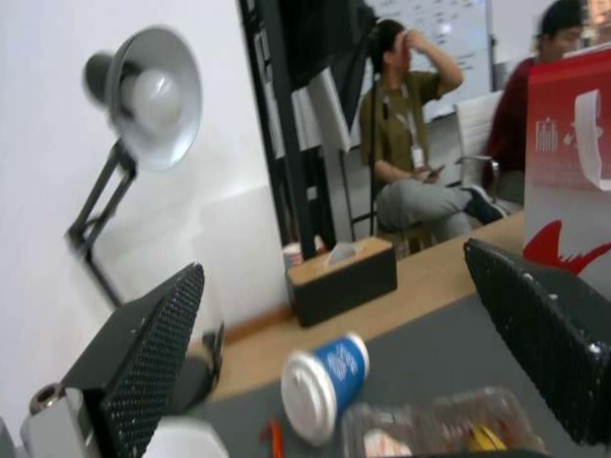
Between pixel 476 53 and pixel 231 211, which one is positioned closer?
pixel 231 211

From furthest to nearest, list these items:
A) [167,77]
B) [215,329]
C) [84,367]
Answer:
[215,329] → [167,77] → [84,367]

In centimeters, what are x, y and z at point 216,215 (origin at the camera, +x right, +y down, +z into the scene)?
(-17.4, -2.0, 62.4)

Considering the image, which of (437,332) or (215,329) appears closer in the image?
(437,332)

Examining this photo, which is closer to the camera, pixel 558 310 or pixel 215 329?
pixel 558 310

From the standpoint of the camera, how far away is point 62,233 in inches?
23.65

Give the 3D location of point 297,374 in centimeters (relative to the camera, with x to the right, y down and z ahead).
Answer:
(-1.1, 14.1, 40.7)

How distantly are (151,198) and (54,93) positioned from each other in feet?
0.687

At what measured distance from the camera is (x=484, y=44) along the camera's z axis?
2.674 metres

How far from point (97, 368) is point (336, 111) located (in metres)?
1.145

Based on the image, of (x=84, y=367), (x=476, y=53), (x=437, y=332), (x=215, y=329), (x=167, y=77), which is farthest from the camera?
(x=476, y=53)

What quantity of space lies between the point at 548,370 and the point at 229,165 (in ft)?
2.062

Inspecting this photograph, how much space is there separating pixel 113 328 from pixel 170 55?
13.22 inches

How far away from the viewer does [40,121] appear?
566mm

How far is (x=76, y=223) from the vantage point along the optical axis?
50.5 centimetres

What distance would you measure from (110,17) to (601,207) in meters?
0.835

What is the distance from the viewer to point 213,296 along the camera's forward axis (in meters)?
0.651

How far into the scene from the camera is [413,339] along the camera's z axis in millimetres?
539

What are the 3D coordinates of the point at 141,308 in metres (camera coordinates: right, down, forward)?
(-0.048, 0.017, 0.092)

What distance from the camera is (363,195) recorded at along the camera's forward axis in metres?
2.373

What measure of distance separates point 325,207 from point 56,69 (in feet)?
6.446

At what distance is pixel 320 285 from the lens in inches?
24.38

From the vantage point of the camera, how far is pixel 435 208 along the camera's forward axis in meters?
1.410
